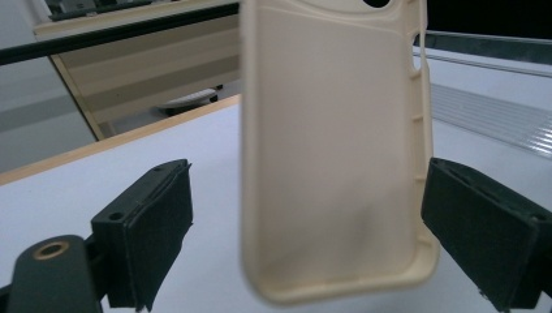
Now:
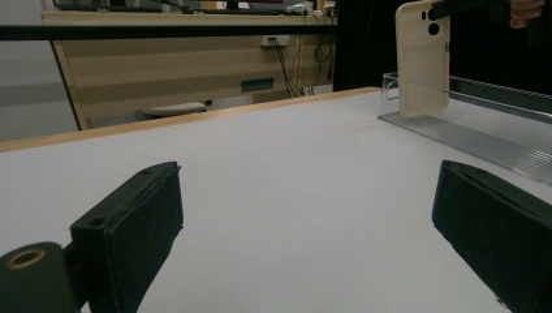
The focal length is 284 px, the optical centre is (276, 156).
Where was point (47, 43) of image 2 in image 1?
[46, 59]
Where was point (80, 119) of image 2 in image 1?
[94, 128]
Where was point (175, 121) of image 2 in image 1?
[151, 131]
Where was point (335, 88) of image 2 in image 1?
hidden
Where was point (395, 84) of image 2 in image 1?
hidden
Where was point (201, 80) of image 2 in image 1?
[202, 68]
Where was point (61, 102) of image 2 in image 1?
[72, 114]
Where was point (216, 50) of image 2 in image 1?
[213, 33]
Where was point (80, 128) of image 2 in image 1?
[96, 138]
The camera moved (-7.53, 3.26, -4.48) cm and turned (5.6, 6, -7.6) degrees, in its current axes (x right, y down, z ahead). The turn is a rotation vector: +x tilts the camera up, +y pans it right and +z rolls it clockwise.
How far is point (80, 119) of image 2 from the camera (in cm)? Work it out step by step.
In image 1: (94, 128)
Lens distortion: small
Corrected for the turn = (94, 128) rotated by (-5.6, -6, 7.6) degrees = (55, 127)
Shift in x = 55 - 80 = -25 px
Pixels from centre = 55 - 276 = -221 px
Depth = (focal length · move right - pixels from centre · move ahead) / shift = (284 · (-7.53) - (-221) · (-4.48)) / (-25) = (-2138.52 - 990.08) / (-25) = -3128.6 / (-25) = 125.1 cm
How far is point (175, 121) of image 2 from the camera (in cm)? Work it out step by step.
In image 1: (151, 131)
Lens distortion: small
Corrected for the turn = (151, 131) rotated by (-5.6, -6, 7.6) degrees = (118, 139)
Shift in x = 118 - 175 = -57 px
Pixels from centre = 118 - 276 = -158 px
Depth = (focal length · move right - pixels from centre · move ahead) / shift = (284 · (-7.53) - (-158) · (-4.48)) / (-57) = (-2138.52 - 707.84) / (-57) = -2846.36 / (-57) = 49.9 cm
